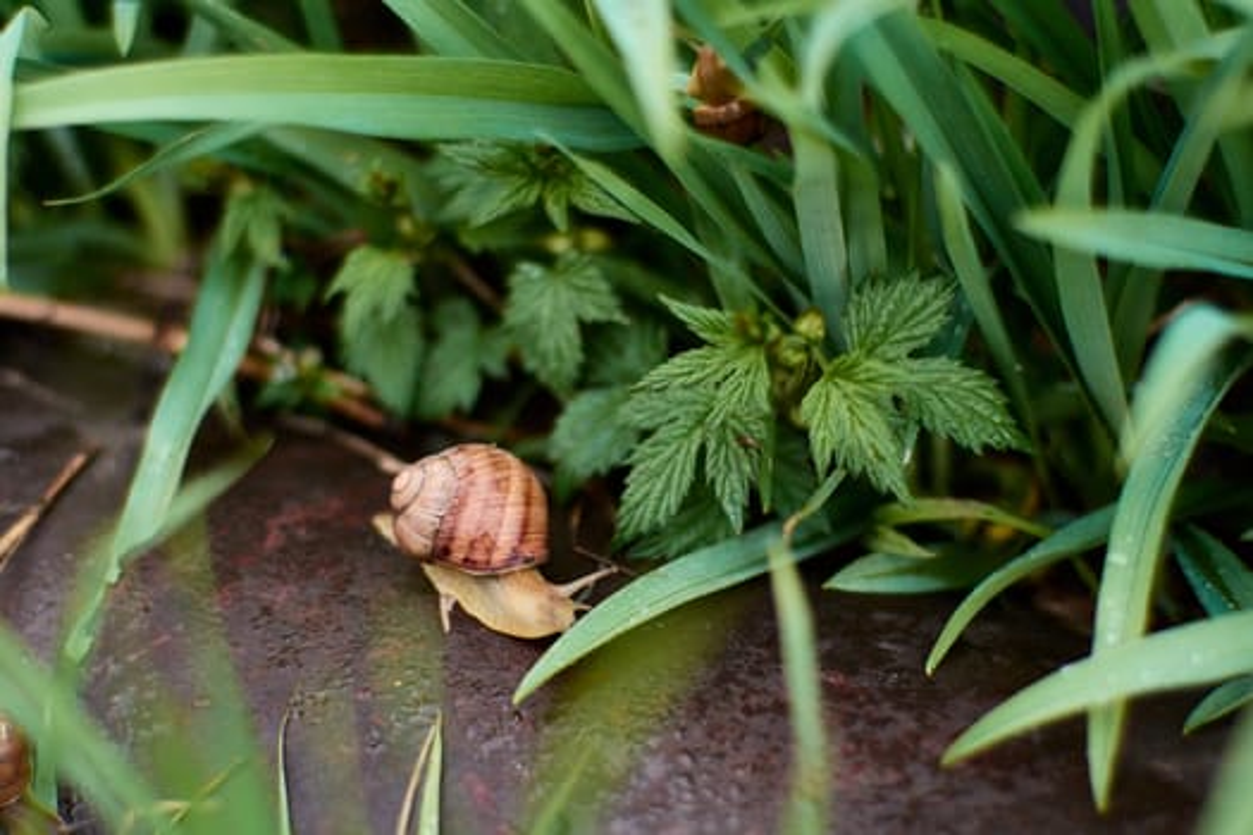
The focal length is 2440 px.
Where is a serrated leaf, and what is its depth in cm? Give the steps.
Pixel: (521, 184)
Endpoints: (442, 172), (633, 218)
Apparent size = sqrt((633 - 442)**2 + (218 - 172)**2) = 196 px
Real size ~ 4.9 cm
Distance from the camera = focal length * real size / apparent size = 2440 * 4.9 / 196 = 61.0 cm
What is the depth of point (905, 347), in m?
0.572
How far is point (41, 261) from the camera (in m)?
0.750
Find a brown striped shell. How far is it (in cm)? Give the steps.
Pixel: (471, 511)
Endpoints: (392, 492), (547, 528)
Apparent size = sqrt((547 - 392)**2 + (528 - 492)**2) = 159 px
Real size ~ 3.9 cm
Distance from the camera = focal length * real size / apparent size = 2440 * 3.9 / 159 = 59.8 cm
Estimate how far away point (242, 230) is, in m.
0.670
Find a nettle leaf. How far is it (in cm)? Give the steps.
Pixel: (700, 423)
Endpoints: (655, 530), (738, 320)
Apparent size = sqrt((738 - 655)**2 + (530 - 320)**2) = 226 px
Real size ~ 5.4 cm
Distance from the camera = focal length * real size / apparent size = 2440 * 5.4 / 226 = 58.3 cm
